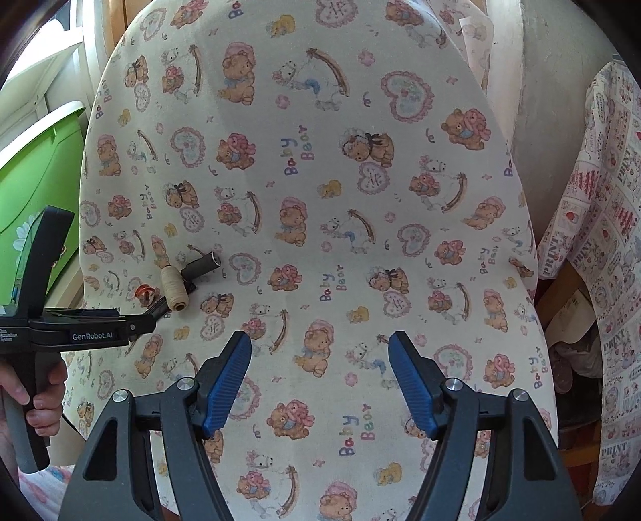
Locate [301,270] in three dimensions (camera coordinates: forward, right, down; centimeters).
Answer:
(23.7, -1.8, 0.1)

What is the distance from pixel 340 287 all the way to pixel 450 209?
0.119 meters

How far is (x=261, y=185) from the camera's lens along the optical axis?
0.599 ft

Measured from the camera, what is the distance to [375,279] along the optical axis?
226mm

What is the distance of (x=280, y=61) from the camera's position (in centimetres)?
11.3

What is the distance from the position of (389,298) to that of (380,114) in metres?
0.149

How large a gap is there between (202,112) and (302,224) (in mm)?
126

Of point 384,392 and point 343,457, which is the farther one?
point 384,392

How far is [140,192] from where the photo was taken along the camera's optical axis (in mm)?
194

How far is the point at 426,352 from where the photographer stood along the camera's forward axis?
0.172 meters

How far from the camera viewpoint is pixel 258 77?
0.401 feet

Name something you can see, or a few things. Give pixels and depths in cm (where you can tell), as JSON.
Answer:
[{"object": "green plastic bin", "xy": [40, 172]}, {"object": "ribbon", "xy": [144, 295], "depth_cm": 22.5}, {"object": "cylinder", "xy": [202, 267], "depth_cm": 23.1}, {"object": "spool", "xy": [174, 291], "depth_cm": 21.1}]

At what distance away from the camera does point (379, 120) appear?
0.138 meters

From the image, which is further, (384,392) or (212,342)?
(212,342)

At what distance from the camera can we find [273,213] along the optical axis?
0.658ft

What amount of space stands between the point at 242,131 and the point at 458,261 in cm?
22.8

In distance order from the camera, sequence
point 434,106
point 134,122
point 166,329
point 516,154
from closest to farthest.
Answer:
1. point 434,106
2. point 134,122
3. point 166,329
4. point 516,154

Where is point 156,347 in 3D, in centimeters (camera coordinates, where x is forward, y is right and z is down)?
(19.4, -16.1, 7.6)
